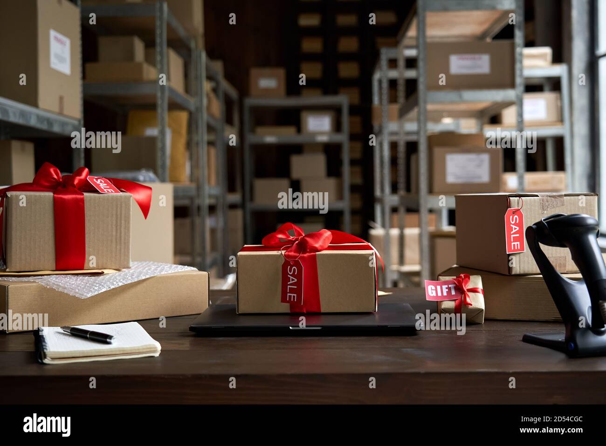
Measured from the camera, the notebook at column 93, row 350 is 1.17 m away.
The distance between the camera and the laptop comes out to 1.29 m.
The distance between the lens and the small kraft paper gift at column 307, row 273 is 1.31 m.
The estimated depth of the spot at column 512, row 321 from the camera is 1.38 m.
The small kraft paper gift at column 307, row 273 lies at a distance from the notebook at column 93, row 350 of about 0.34 m.
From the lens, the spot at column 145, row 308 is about 1.41 m away.
